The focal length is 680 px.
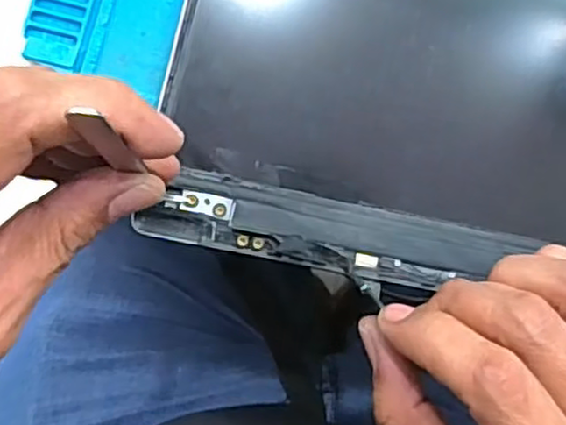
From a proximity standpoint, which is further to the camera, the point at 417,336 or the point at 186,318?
the point at 186,318

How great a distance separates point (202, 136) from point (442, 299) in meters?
0.115

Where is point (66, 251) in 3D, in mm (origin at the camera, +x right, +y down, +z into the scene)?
(-65, 11, 218)

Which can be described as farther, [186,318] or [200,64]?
[186,318]

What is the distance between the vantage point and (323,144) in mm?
277

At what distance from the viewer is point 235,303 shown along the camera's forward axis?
48.5 centimetres

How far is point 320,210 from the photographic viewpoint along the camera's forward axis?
10.93 inches

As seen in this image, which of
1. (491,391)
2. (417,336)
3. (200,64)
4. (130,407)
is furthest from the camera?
(130,407)

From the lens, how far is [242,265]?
51.0cm

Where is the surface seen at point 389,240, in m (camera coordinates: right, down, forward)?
(0.044, 0.011, 0.279)

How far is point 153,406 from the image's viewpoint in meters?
0.456

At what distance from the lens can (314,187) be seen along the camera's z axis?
277 millimetres

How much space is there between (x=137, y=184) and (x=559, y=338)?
0.465 ft

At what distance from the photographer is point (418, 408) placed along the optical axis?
252 millimetres

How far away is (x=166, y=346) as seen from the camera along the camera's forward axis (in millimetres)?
466

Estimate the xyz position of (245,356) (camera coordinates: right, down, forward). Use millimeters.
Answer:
(-22, 93, 470)

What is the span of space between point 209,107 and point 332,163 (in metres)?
0.055

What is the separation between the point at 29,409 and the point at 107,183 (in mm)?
287

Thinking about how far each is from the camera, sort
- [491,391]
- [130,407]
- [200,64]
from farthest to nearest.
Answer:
[130,407] > [200,64] > [491,391]

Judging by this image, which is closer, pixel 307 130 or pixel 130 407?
pixel 307 130

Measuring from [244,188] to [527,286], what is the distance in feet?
0.380

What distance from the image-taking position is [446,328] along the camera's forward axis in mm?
225

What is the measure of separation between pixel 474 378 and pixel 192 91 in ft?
0.503
